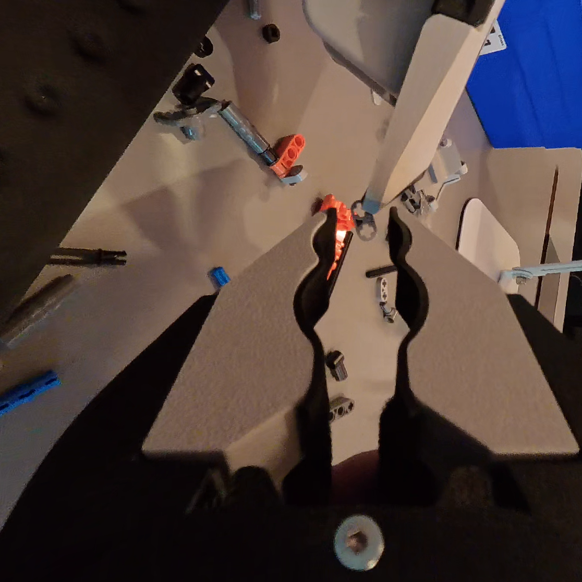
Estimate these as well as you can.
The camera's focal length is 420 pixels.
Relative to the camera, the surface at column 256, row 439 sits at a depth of 0.069 m.
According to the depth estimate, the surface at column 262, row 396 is 0.075 m from the camera.
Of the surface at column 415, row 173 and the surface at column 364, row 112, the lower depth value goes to the surface at column 415, row 173.
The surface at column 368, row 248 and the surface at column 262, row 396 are 0.192 m apart.
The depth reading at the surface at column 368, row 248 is 0.254 m.
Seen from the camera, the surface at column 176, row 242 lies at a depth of 0.170 m.
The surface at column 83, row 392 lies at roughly 0.154 m from the camera.
